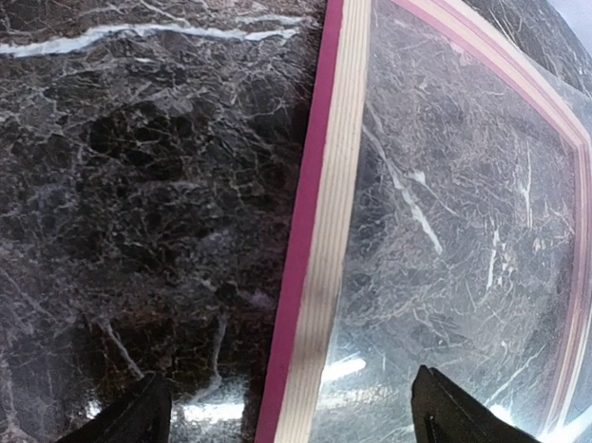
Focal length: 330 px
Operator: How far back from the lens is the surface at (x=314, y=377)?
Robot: roughly 12.4 cm
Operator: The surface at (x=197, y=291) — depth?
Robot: roughly 11.3 cm
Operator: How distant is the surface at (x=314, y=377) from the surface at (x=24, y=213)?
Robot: roughly 12.9 cm
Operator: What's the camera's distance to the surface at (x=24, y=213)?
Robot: roughly 8.8 cm
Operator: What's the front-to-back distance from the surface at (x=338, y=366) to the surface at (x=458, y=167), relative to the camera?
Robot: roughly 3.6 cm
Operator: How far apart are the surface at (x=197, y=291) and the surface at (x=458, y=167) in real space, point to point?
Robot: roughly 15.3 cm
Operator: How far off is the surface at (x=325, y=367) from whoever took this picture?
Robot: roughly 13.1 cm
